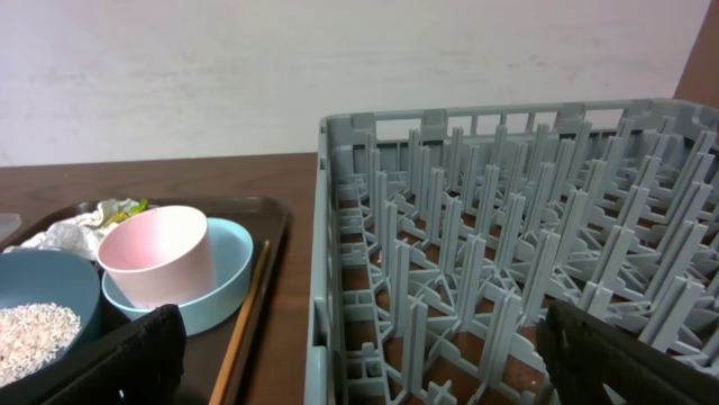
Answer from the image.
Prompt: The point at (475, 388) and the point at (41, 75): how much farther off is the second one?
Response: 0.310 m

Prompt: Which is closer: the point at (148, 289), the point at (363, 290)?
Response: the point at (148, 289)

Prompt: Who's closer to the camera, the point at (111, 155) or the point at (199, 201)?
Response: the point at (199, 201)

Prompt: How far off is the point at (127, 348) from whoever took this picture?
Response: 0.074 m

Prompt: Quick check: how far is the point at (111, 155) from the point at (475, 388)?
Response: 0.659 m

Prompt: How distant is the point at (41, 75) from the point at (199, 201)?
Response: 0.352 m

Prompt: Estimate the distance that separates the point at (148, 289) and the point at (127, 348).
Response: 0.196 m

